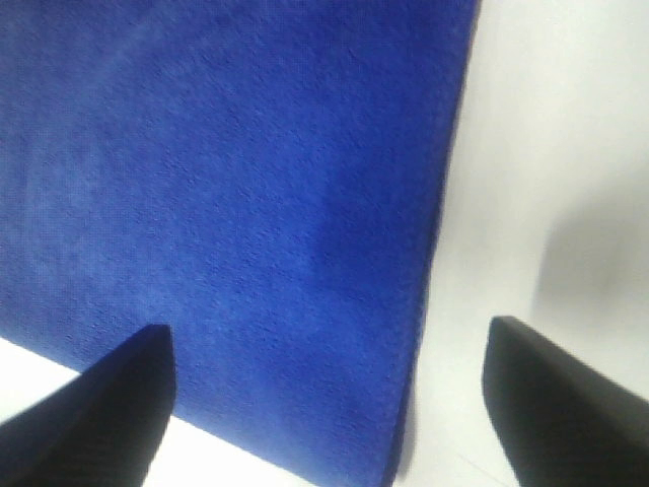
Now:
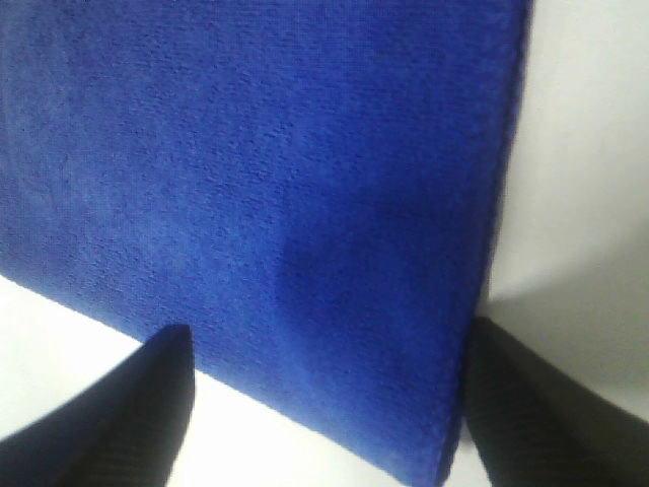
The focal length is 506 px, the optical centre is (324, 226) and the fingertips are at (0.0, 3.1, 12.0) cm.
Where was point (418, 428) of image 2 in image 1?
[365, 457]
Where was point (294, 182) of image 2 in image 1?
[277, 269]
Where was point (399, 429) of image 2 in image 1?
[350, 459]
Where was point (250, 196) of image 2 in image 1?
[241, 277]
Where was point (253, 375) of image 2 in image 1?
[230, 422]
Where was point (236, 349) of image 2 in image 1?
[217, 400]
